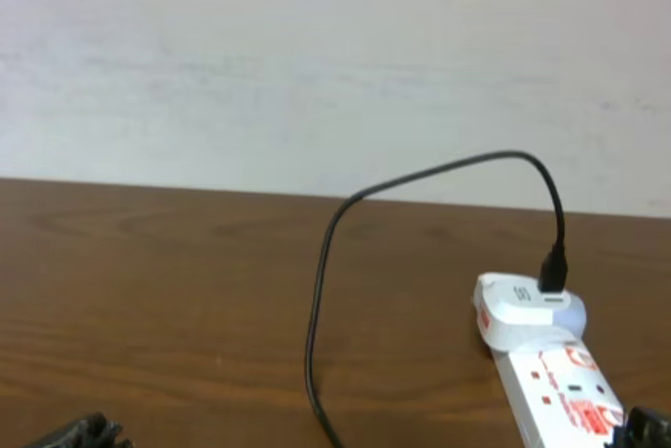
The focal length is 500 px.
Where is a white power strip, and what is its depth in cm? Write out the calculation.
Position in the image: (566, 407)
Endpoints: (518, 428), (612, 392)
Size in the image = √((612 − 518)² + (428 − 392)²) = 101 px
True size ≈ 6.6 cm
Distance from the camera = focal length × true size ÷ size in the image = 500 × 6.6 ÷ 101 = 32.7 cm
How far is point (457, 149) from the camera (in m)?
0.57
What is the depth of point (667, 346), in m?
0.39
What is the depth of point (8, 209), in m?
0.53
